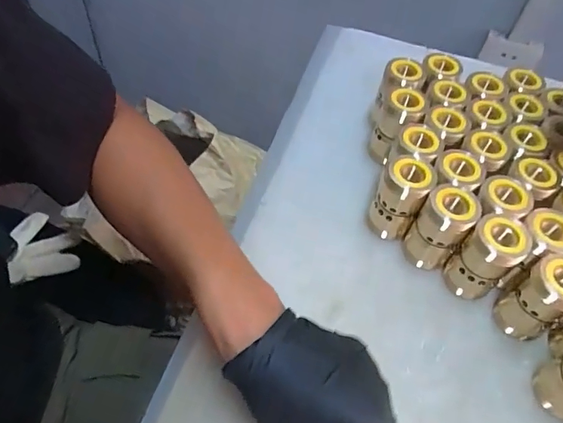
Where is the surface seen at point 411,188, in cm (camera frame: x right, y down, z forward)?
(10.4, -1.8, 35.2)

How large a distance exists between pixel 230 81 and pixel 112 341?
448mm

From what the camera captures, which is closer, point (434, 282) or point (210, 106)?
point (434, 282)

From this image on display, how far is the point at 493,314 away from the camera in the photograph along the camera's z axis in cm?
37.6

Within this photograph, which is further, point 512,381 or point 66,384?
point 66,384

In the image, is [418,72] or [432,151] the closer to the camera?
[432,151]

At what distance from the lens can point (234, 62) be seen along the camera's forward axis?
2.245ft

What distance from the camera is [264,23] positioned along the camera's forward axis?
1.895 feet

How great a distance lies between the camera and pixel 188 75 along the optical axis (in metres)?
0.752

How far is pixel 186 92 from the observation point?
2.594 feet

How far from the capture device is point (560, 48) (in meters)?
0.754

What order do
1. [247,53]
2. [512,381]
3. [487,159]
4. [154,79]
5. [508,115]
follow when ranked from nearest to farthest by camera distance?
[512,381] → [487,159] → [508,115] → [247,53] → [154,79]

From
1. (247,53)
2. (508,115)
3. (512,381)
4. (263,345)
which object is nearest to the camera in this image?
(263,345)

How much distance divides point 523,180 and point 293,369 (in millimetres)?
261

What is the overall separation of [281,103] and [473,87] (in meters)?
0.360

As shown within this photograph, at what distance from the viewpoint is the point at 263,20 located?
573mm

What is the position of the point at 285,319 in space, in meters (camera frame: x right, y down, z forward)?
(0.003, 0.068, 0.279)

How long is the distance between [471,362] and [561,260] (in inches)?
4.03

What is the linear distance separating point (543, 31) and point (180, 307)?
2.491 feet

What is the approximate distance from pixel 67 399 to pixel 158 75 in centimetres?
54.5

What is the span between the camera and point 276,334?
0.866ft

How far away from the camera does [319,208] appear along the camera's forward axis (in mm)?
465

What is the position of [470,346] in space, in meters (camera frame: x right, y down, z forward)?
(0.152, 0.108, 0.354)
